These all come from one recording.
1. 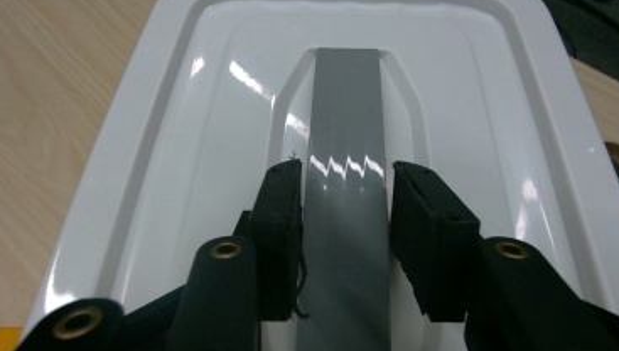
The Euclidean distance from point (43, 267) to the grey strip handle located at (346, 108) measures 23.1cm.
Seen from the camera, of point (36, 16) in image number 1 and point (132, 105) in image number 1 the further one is point (36, 16) in image number 1.
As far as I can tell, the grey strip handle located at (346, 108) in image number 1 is 13.2cm from the camera.
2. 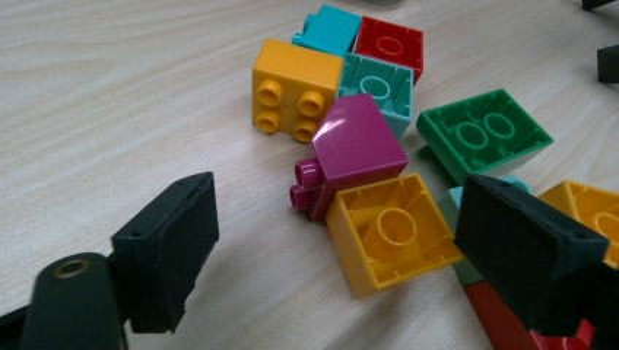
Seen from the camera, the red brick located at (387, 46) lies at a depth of 15.6cm.
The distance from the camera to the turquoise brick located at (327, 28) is 13.4cm.
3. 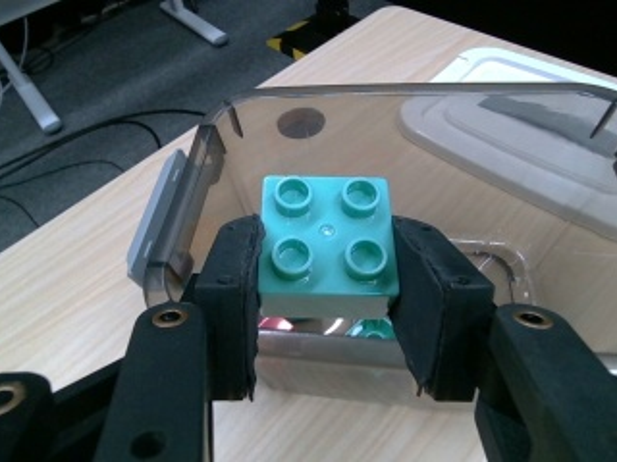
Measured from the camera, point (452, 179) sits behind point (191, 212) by 7.0cm.
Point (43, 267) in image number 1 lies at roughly 24.1cm from the camera.
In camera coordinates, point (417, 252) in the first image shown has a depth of 8.2cm.
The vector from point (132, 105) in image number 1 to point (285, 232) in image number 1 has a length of 9.2cm.
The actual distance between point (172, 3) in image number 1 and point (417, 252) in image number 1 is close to 15.1cm.
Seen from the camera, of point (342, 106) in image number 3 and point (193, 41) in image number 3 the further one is point (193, 41) in image number 3.
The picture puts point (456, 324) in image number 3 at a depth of 7.5cm.
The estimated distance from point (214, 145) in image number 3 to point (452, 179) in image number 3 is 15.8cm.
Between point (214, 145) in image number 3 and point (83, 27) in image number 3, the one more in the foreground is point (214, 145) in image number 3.
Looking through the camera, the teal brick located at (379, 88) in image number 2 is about 13.9cm away.
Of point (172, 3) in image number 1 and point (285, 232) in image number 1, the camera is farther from point (172, 3) in image number 1.
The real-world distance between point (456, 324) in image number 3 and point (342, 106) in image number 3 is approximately 20.1cm.
